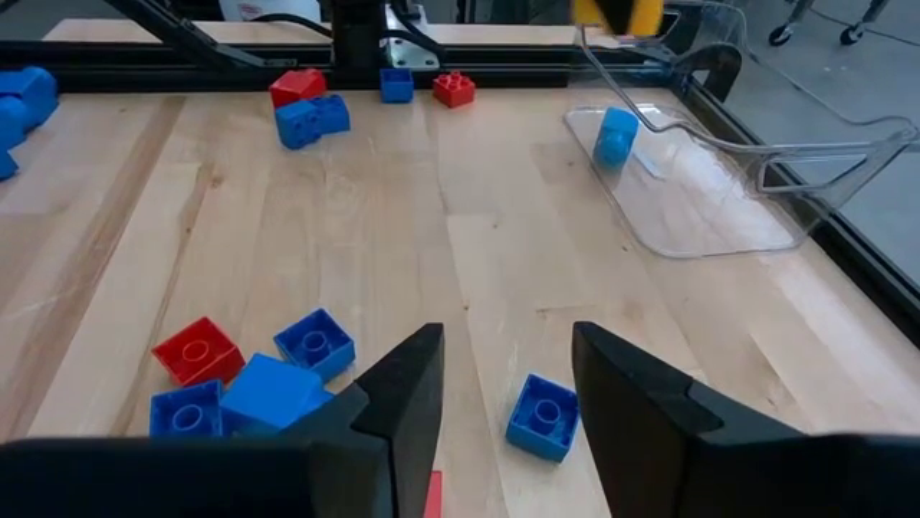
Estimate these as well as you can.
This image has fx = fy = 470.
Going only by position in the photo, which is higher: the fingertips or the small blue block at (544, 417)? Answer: The fingertips.
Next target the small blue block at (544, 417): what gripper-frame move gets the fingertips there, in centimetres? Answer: 3.3 cm to the right / 10.9 cm down / 10.6 cm forward.
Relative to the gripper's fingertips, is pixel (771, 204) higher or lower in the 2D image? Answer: Higher.
